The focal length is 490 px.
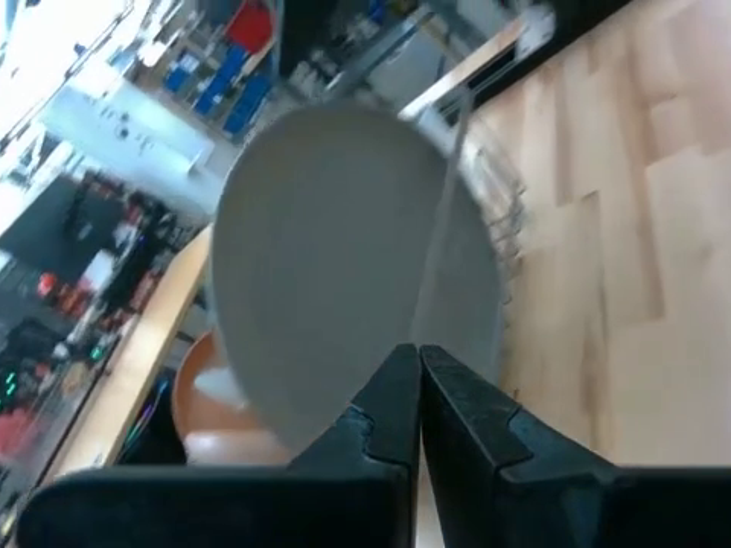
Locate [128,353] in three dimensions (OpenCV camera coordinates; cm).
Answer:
(-105.2, 35.6, 219.9)

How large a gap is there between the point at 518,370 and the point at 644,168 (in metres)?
0.212

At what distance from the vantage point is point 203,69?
4382 millimetres

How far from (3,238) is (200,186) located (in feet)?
7.384

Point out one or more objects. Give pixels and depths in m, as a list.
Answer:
- grey plate (338, 261): 0.342 m

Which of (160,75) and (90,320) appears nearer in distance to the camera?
(90,320)

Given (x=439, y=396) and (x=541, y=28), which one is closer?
(x=439, y=396)

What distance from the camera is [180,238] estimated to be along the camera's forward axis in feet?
9.756

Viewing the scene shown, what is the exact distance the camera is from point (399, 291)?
36.3cm

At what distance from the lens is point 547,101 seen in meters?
0.602

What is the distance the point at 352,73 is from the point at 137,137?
202.3cm

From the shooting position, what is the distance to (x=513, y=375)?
422 mm

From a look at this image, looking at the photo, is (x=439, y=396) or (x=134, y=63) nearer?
(x=439, y=396)

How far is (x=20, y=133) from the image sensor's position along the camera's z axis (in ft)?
12.551

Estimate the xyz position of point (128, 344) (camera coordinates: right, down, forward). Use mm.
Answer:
(-1105, 332, 2311)

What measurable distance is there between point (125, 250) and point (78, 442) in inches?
46.63

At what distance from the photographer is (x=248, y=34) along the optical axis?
272.0 cm

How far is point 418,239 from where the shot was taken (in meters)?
0.383
